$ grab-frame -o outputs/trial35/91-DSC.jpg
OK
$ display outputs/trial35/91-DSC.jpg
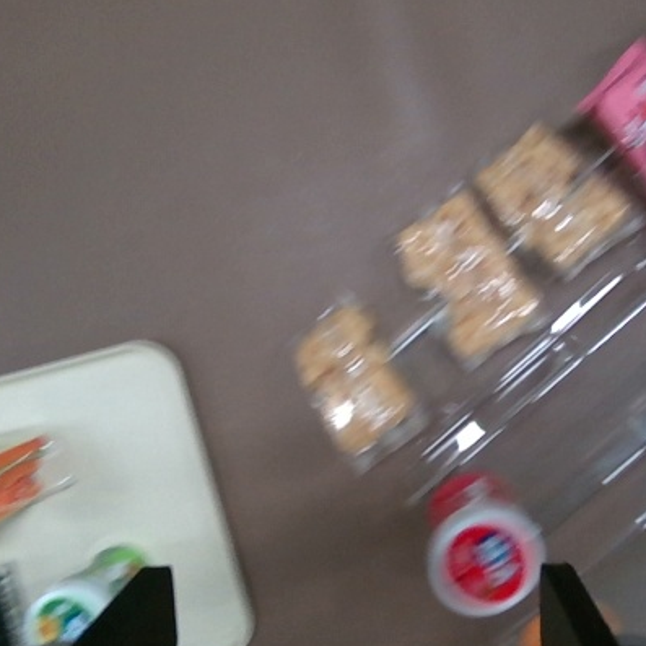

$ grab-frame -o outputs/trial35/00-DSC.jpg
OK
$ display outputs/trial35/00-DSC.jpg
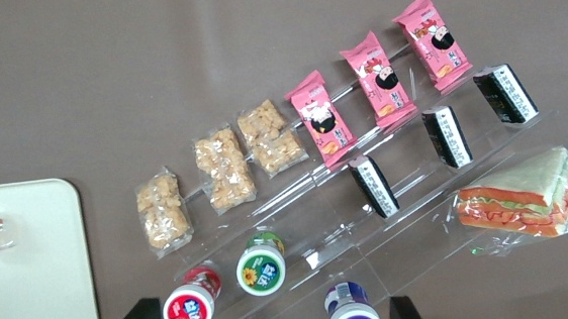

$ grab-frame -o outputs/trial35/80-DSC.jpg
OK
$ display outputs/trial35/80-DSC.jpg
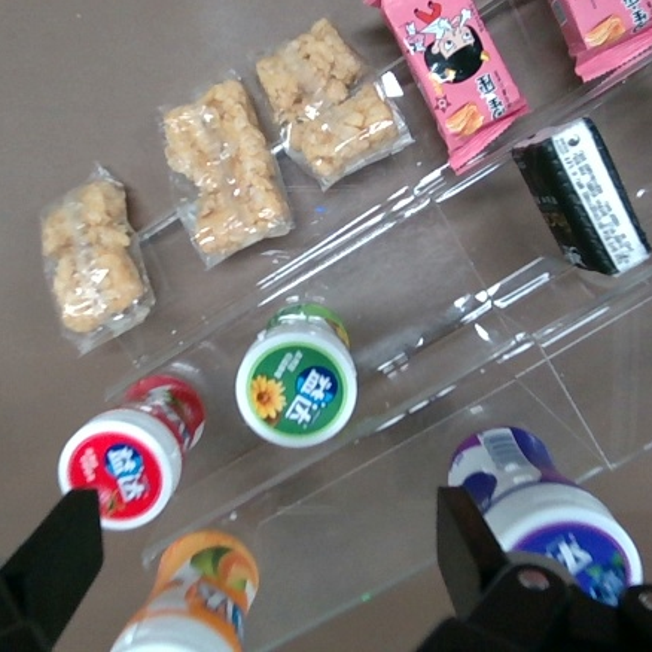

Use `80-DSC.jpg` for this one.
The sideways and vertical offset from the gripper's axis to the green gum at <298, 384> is 0.4 centimetres to the right and 0.0 centimetres up.
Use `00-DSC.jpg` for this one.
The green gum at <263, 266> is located 29.4 centimetres from the end effector's fingertips.
